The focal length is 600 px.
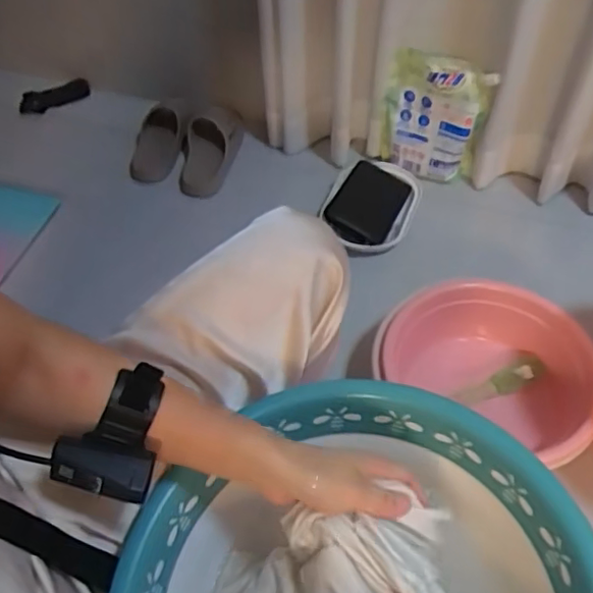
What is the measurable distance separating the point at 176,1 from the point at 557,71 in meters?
0.822

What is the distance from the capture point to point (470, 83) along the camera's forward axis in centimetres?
111.9

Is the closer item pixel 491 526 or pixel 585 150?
pixel 491 526

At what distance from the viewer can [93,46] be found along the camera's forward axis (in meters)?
1.457

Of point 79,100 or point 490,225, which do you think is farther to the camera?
point 79,100

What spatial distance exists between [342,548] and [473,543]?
0.584ft

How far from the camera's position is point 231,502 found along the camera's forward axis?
22.38 inches

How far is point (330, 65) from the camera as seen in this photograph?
4.128 feet

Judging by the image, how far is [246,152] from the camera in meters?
1.378

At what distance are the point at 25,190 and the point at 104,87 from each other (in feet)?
1.275

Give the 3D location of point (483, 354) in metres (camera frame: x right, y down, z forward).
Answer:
(0.313, 0.096, 1.007)

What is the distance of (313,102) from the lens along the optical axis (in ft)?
4.297

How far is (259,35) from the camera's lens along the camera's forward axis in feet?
4.236

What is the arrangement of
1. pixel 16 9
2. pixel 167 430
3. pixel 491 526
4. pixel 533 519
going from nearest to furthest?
pixel 167 430 → pixel 533 519 → pixel 491 526 → pixel 16 9

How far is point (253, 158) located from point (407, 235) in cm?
42.0

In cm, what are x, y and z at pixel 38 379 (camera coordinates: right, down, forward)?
(-18.4, 5.9, 42.9)

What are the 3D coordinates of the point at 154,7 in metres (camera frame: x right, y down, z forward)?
(-0.319, -0.648, 1.351)

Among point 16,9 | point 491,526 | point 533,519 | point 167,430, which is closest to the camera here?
point 167,430

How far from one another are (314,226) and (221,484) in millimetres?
250

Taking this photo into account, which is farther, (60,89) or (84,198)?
(60,89)

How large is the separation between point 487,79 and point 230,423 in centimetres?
91.5

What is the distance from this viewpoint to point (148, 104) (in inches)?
59.56

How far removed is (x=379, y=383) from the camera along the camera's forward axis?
22.10 inches
